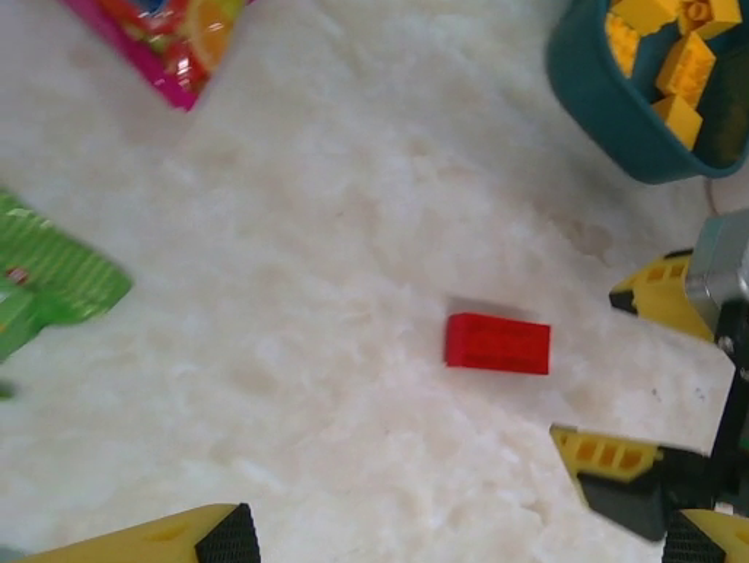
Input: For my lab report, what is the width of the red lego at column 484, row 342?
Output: 30 millimetres
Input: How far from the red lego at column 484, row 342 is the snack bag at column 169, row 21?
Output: 218 millimetres
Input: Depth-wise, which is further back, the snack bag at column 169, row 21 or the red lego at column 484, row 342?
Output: The red lego
